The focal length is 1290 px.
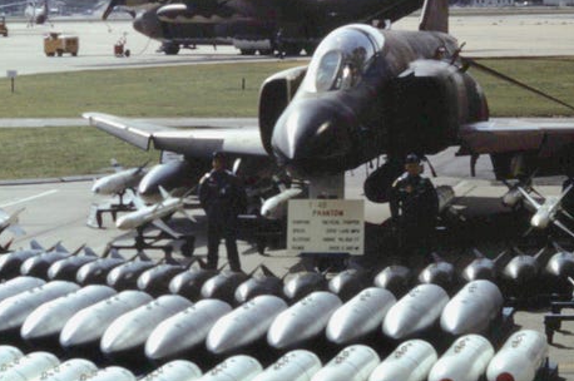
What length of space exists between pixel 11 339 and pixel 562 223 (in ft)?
48.1

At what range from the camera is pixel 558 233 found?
2787 centimetres

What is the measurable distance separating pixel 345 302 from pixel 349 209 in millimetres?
2244

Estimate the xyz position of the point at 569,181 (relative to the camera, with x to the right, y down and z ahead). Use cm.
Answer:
(616, -19, 2884)

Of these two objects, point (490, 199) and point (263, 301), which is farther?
point (490, 199)

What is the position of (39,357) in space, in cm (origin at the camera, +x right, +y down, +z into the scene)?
(-328, 222, 1688)

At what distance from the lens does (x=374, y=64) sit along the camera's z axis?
2576cm

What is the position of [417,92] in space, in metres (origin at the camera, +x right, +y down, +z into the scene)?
(2.62, -1.97, 26.43)

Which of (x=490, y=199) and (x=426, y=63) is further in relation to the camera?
(x=490, y=199)

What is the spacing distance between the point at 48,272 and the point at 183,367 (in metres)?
6.60

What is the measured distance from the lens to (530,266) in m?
21.8

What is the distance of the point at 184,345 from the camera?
17.6m

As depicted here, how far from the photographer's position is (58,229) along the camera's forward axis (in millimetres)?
30585

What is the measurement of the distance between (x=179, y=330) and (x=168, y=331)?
174 millimetres

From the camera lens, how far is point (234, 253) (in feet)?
77.5

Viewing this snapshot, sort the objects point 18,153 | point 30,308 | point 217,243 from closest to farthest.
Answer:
point 30,308, point 217,243, point 18,153

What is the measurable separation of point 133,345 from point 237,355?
57.5 inches

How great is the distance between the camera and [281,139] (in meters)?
23.7

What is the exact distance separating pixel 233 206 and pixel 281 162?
120 cm

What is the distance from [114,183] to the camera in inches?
1240

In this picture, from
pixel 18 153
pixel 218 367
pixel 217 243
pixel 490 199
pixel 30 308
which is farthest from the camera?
pixel 18 153

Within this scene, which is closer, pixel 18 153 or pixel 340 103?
pixel 340 103

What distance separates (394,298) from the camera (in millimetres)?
19220
